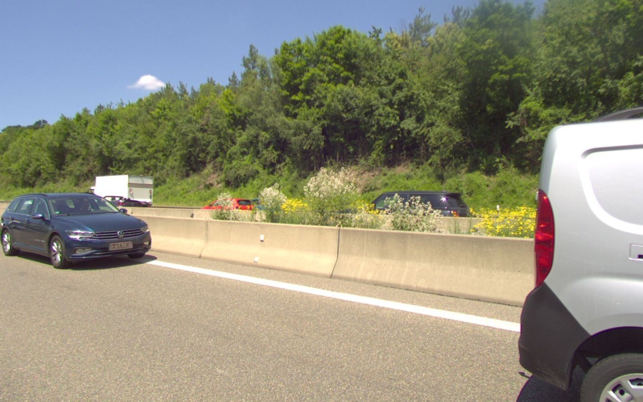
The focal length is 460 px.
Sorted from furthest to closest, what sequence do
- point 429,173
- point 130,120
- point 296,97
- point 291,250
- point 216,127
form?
point 130,120, point 216,127, point 296,97, point 429,173, point 291,250

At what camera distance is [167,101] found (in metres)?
73.8

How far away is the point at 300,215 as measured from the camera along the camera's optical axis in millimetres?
9619

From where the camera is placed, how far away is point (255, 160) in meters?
49.6

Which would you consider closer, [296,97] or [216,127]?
[296,97]

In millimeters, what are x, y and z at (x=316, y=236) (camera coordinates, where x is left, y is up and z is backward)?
(97, -583, -7937)

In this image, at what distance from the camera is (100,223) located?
8916 mm

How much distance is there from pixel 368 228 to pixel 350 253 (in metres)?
0.91

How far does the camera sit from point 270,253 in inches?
337

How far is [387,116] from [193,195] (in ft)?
82.8

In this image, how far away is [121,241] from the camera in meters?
8.97

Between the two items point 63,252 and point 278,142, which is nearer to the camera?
point 63,252

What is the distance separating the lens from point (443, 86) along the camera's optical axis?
3651 centimetres

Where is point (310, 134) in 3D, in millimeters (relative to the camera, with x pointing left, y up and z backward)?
(1146, 6406, -45381)

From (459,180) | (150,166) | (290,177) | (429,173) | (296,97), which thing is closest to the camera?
(459,180)

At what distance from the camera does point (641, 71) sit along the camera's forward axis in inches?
1292

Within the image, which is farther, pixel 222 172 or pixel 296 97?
pixel 222 172

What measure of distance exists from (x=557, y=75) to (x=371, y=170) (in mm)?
16346

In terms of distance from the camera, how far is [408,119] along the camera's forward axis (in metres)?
39.5

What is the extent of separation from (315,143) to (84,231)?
3586 cm

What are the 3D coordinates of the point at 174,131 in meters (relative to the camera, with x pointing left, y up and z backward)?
(20.34, 9.31, -61.78)

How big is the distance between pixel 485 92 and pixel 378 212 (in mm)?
32102

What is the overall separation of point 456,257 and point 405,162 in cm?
3485
